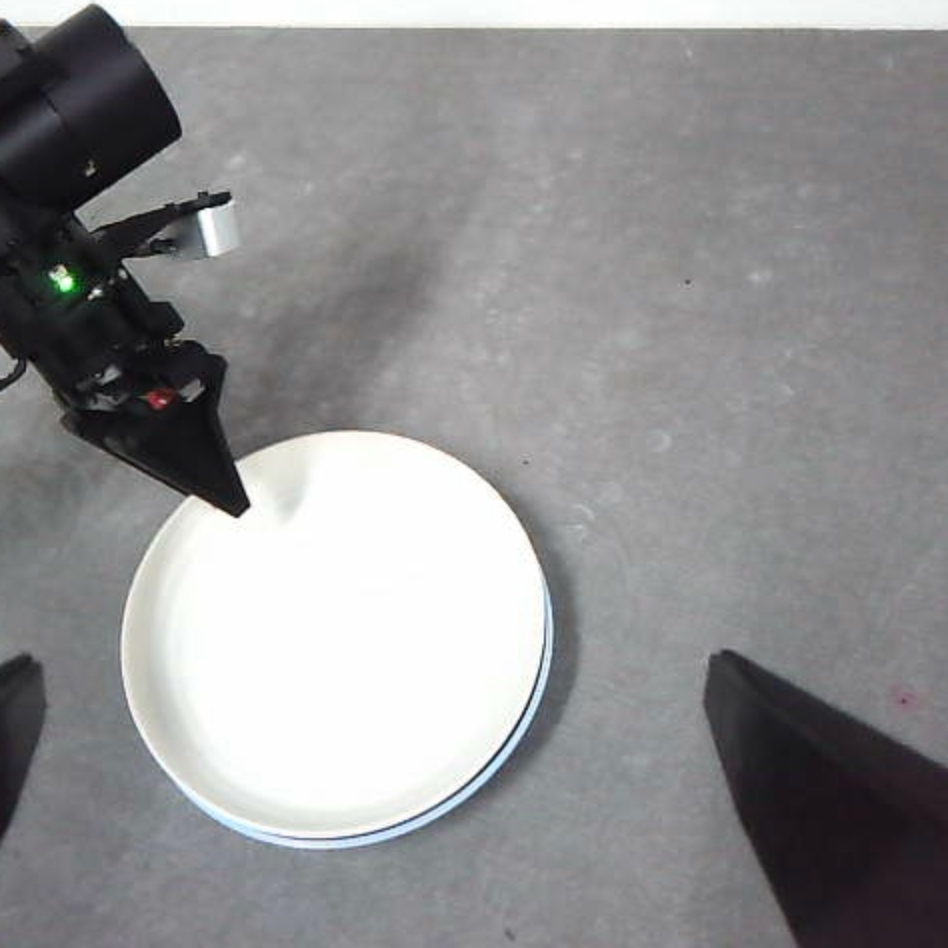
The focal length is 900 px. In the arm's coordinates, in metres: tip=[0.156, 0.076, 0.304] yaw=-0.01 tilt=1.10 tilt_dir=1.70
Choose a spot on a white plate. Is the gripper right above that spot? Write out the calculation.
White plate: pixel (333, 649)
Spot straight below the gripper: below the picture
Error right in the picture ≈ -0.090 m
Error up in the picture ≈ 0.167 m
Picture right, in the arm's axes = (cos(yaw), sin(yaw)) = (cos(-0.01), sin(-0.01)) = (1.000, -0.010)
Picture up, in the arm's axes = (-sin(yaw), cos(yaw)) = (0.010, 1.000)
Move = error right · picture right + error up · picture up = -0.090 · (1.000, -0.010) + 0.167 · (0.010, 1.000) = (-0.088, 0.168) m
New position = tip + move = (0.156, 0.076) + (-0.088, 0.168) = (0.068, 0.244) m
Distance to move = √((-0.088)² + 0.168²) = 0.190 m
Lined up (within 0.02 m)? 0.190 ≥ 0.02, so no
